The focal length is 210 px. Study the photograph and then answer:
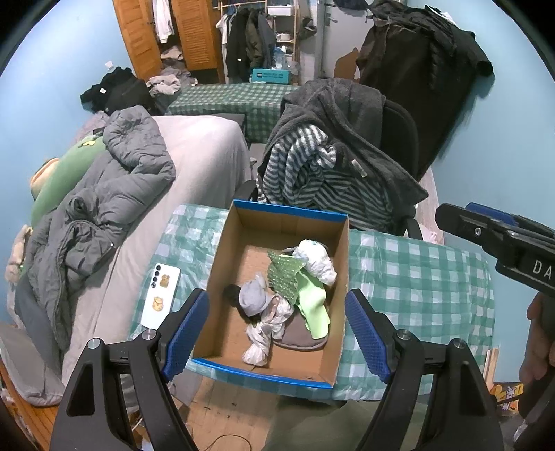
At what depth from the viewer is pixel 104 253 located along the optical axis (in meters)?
0.682

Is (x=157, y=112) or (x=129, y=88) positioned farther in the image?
(x=157, y=112)

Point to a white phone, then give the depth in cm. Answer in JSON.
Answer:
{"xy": [161, 295], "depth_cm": 42.3}

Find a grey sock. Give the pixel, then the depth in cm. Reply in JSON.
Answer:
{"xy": [253, 298], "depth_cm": 34.3}

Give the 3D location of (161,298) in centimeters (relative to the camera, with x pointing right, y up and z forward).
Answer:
(-26.1, -14.8, 41.9)

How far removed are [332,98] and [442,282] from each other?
55.8 centimetres

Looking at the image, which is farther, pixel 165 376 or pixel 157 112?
pixel 157 112

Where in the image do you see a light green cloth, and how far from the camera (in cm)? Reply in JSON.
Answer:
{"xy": [314, 308], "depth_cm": 36.2}

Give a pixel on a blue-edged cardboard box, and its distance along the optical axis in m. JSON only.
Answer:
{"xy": [222, 263], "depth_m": 0.389}

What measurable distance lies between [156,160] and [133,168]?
5.32 inches

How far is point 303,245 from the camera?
371mm

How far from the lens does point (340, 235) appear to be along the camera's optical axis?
412 mm

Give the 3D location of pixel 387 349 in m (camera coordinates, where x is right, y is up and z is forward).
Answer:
(0.049, -0.051, 0.075)

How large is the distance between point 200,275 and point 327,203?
44.1 centimetres

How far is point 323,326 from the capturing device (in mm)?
362

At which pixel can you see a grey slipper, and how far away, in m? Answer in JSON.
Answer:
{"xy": [301, 338], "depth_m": 0.365}

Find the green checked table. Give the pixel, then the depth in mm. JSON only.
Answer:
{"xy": [416, 277], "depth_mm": 428}

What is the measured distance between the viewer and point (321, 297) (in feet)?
1.211

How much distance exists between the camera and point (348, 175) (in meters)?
0.617

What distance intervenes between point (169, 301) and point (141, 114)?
48.34 inches

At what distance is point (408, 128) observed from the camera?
461 mm

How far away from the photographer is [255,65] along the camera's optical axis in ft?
5.016

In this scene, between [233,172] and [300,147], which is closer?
[300,147]
